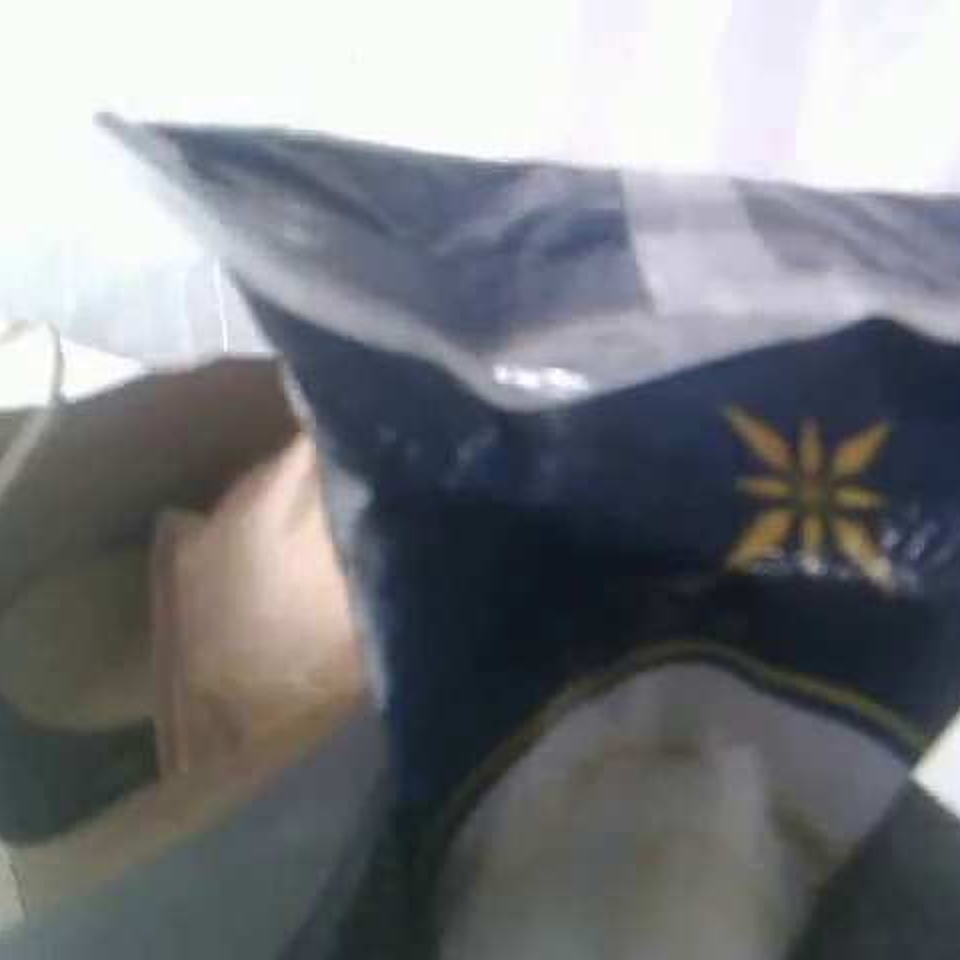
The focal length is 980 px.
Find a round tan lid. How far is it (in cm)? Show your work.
Location: (57, 641)
Endpoints: (68, 568), (74, 728)
Size in pixels = √((74 − 68)² + (728 − 568)²) = 160 px
Real size ≈ 6.2 cm
Distance from the camera = focal length × real size ÷ size in pixels = 980 × 6.2 ÷ 160 = 38.0 cm
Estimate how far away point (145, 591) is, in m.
0.422
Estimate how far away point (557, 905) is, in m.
0.064
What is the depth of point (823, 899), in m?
0.067
